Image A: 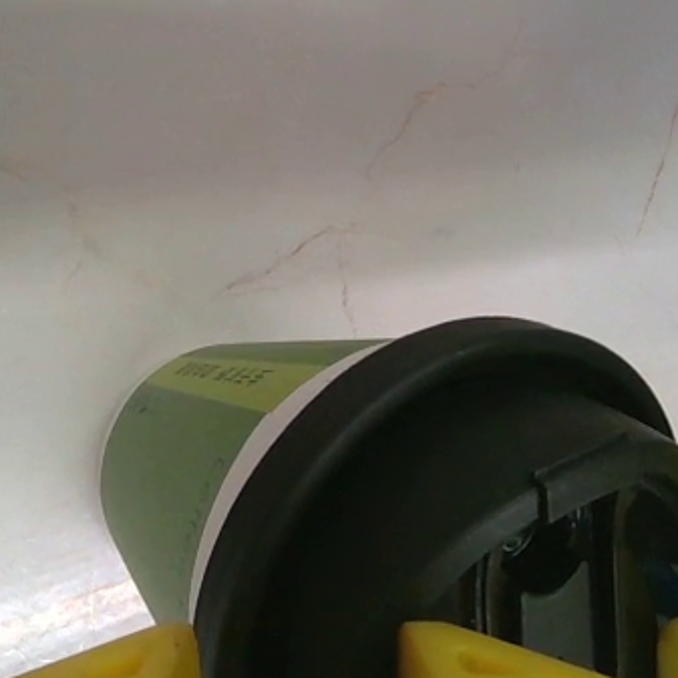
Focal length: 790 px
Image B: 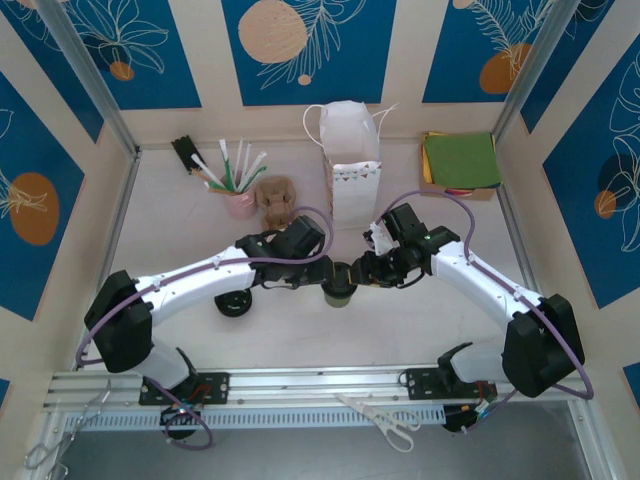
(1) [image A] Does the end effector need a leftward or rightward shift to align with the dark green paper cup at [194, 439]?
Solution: Left, no doubt.
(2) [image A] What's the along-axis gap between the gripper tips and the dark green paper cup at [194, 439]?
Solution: Roughly 5.2 centimeters ahead of the tips.
